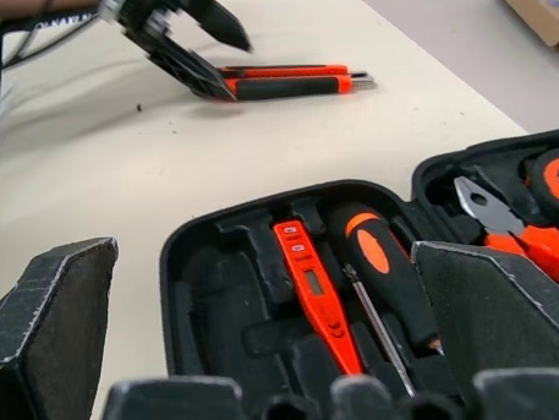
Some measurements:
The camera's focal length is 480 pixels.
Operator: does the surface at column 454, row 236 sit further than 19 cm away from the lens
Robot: yes
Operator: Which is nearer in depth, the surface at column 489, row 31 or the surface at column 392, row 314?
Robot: Of the two, the surface at column 489, row 31 and the surface at column 392, row 314, the one nearest the camera is the surface at column 392, row 314.
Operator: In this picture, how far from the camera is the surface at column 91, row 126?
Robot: The surface at column 91, row 126 lies at roughly 39.1 cm from the camera.
